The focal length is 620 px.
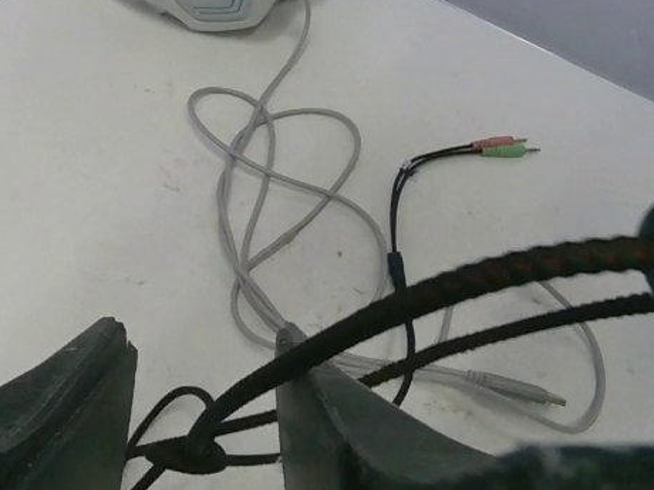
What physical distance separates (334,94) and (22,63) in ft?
0.815

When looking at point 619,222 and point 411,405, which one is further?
point 619,222

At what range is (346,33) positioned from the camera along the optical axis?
551 millimetres

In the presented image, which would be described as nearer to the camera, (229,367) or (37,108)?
(229,367)

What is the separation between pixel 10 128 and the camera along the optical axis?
1.355ft

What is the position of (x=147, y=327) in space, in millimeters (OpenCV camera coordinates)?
(-107, 49, 353)

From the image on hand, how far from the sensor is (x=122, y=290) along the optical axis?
0.363 metres

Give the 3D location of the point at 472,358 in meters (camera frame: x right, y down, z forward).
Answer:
(0.086, 0.069, 0.392)

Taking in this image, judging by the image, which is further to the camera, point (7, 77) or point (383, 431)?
point (7, 77)

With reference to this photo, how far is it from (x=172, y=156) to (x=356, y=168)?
13.4 centimetres

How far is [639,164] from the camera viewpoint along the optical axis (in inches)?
20.87

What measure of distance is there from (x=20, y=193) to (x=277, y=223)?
0.174m

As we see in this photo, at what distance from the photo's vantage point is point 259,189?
43.1 centimetres

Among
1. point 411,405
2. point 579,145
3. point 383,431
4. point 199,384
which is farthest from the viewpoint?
point 579,145

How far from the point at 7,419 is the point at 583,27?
656 millimetres

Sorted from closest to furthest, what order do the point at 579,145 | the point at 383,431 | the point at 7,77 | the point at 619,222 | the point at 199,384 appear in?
the point at 383,431
the point at 199,384
the point at 7,77
the point at 619,222
the point at 579,145

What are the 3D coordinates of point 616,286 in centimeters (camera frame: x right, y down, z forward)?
(19.1, 2.8, 44.9)

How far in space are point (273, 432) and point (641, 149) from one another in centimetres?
38.8

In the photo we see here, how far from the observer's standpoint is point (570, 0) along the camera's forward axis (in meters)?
0.617

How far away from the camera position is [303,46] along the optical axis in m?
0.529

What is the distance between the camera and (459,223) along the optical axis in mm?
453

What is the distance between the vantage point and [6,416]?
78 mm

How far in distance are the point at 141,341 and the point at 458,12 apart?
44.1cm
